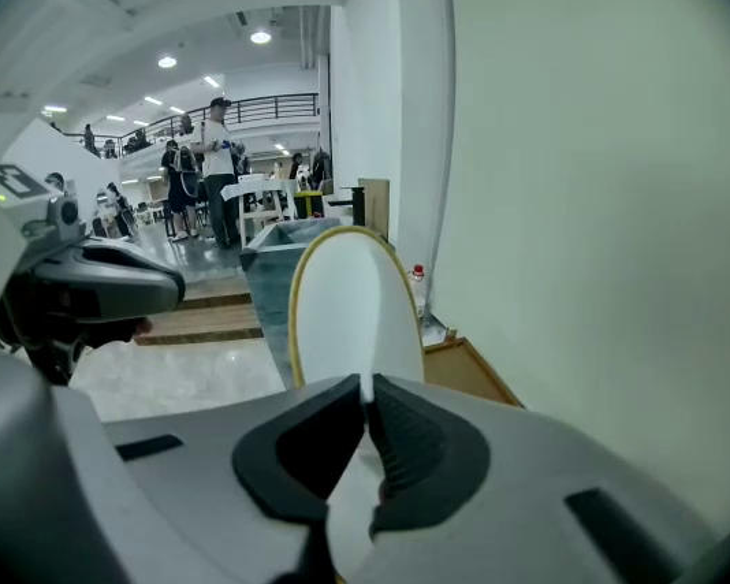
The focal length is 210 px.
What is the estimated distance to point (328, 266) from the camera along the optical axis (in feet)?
0.495

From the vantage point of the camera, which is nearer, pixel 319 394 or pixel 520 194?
pixel 319 394

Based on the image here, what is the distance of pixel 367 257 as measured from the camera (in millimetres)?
148

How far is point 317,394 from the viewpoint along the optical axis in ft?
0.277

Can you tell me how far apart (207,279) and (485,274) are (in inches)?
90.30

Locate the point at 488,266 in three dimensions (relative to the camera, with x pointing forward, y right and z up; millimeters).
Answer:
(532, 353, 69)

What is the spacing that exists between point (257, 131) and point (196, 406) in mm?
6935

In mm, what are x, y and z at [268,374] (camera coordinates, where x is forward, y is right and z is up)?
(1174, -592, -517)

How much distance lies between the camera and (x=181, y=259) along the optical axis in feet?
7.033

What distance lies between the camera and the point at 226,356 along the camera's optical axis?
126.4 centimetres

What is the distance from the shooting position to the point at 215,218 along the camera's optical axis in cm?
210.1

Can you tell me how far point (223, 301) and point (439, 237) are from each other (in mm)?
1768

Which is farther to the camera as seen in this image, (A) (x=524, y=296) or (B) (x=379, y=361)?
(A) (x=524, y=296)

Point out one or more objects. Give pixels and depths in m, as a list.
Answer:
- slipper (347, 307): 0.141 m

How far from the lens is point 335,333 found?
0.140 metres

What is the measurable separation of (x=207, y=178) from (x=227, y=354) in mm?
2112

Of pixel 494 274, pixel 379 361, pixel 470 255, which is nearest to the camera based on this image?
pixel 379 361

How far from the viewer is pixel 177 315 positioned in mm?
1448
